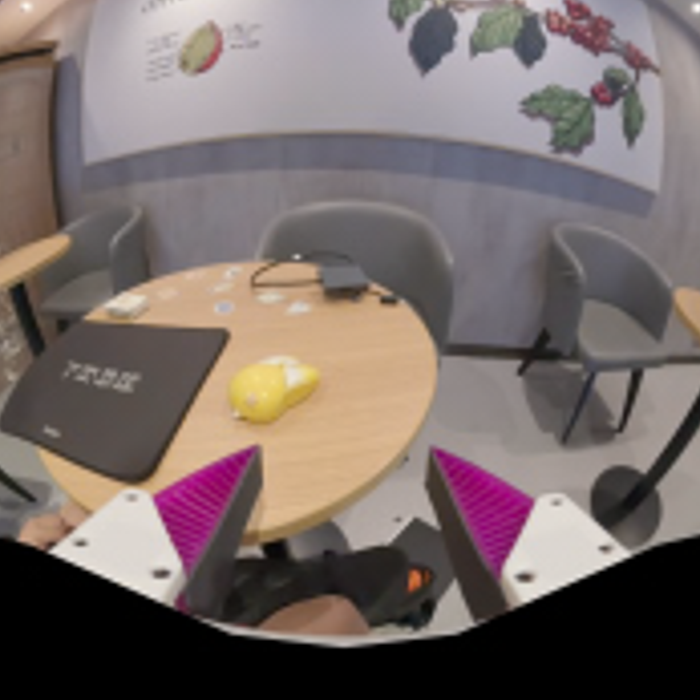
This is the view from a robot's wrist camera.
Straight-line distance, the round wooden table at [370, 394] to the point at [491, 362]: 5.2 feet.
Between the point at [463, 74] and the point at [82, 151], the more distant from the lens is the point at [82, 151].
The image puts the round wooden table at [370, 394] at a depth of 1.2 feet.
